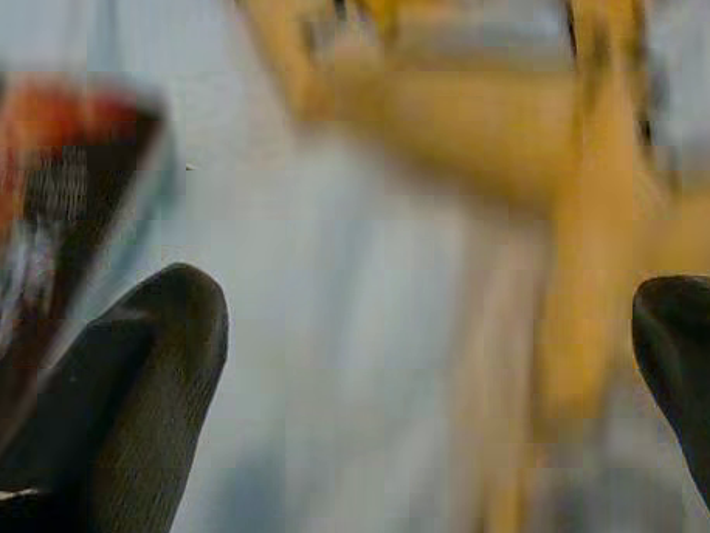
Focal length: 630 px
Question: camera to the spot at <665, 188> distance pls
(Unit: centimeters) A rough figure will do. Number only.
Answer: 19

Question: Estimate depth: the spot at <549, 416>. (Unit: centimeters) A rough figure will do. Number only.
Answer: 18

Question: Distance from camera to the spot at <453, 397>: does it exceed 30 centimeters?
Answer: No.

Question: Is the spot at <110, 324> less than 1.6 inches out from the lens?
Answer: No.

